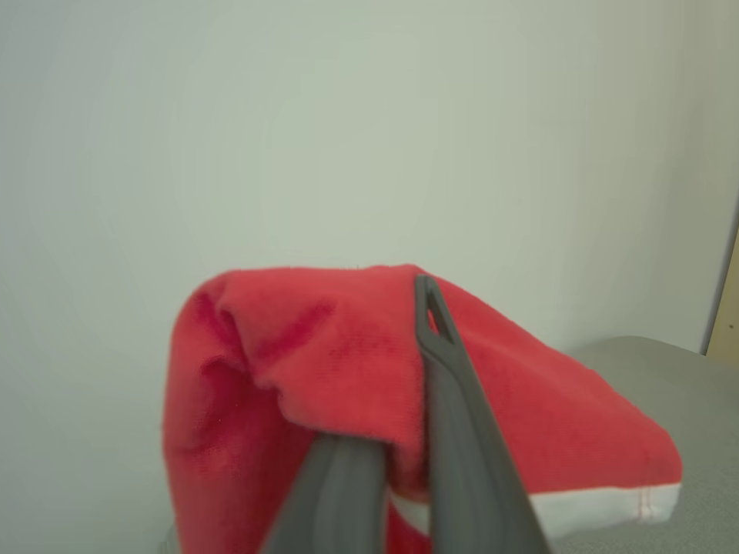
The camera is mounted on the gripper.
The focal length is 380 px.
The camera depth at the spot at (529, 21) is 53 centimeters.
Comparing the spot at (509, 142) with the spot at (40, 415), the nearer to the camera is the spot at (40, 415).
The camera depth at the spot at (76, 167) is 40 centimeters.
The camera sees the spot at (5, 438) at a depth of 46 centimeters.
Seen from the camera, the spot at (310, 77) lies at a depth of 45 centimeters.
The camera depth at the spot at (735, 439) is 42 centimeters.
Measured point to point, the spot at (40, 415) and the spot at (5, 438) are 5 centimeters apart.
